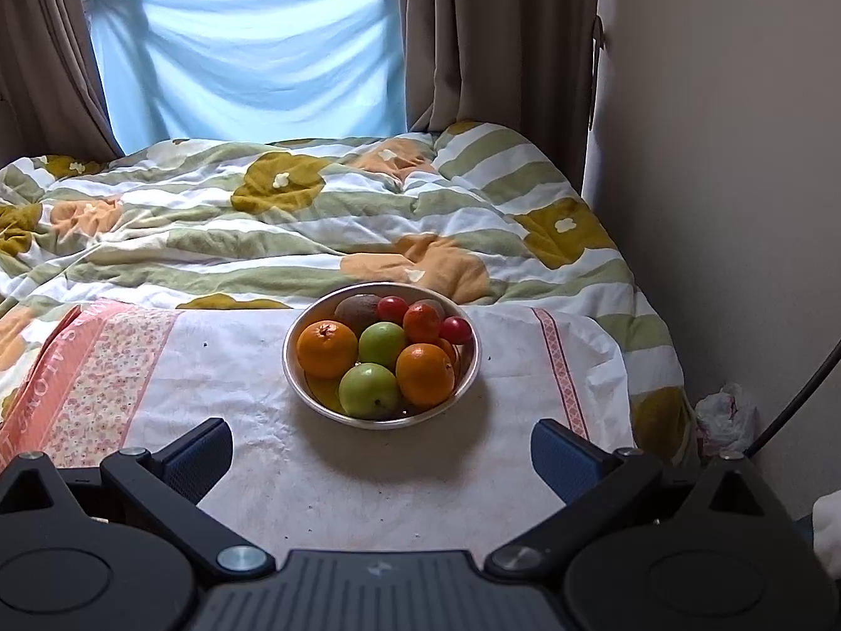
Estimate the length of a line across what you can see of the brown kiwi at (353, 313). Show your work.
True span ≈ 4.8 cm
Opposite edges: (334, 313), (377, 313)
Span in pixels = 377 − 334 = 43 px
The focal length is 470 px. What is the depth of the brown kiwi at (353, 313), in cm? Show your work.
Distance = focal length × true span ÷ span in pixels = 470 × 4.8 ÷ 43 = 52.5 cm
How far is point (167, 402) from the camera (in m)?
0.463
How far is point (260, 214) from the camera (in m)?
1.082
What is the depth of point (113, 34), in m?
1.323
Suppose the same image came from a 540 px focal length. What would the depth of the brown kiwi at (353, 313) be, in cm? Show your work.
Distance = focal length × true span ÷ span in pixels = 540 × 4.8 ÷ 43 = 60.3 cm
